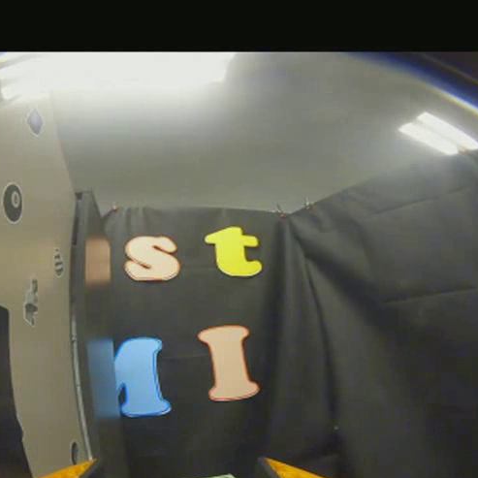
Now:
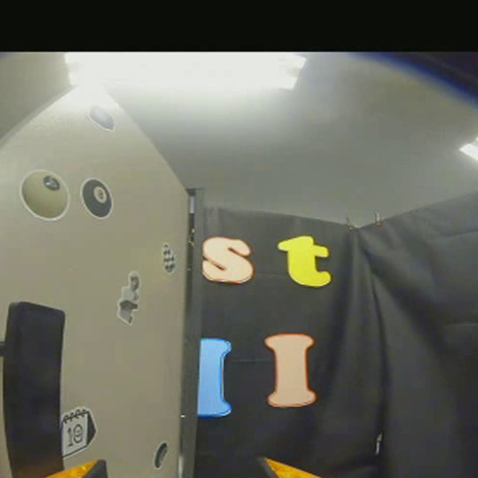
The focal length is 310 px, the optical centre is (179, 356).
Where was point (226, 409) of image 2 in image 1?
[165, 407]
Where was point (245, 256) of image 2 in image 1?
[171, 252]
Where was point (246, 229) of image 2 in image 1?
[172, 225]
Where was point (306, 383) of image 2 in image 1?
[247, 374]
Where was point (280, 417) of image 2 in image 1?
[224, 411]
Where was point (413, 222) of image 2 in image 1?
[343, 201]
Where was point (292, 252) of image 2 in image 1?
[220, 244]
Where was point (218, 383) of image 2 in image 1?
[153, 382]
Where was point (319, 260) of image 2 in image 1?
[249, 249]
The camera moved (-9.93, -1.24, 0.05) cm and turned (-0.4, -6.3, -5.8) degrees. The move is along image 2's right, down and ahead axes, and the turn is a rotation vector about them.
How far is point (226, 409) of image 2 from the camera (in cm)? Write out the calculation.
In image 1: (165, 407)
Lens distortion: too large to triangulate
Depth by eye ≈ 92.7 cm
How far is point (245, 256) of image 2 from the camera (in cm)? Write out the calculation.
In image 1: (171, 252)
Lens distortion: too large to triangulate
Depth by eye ≈ 97.7 cm
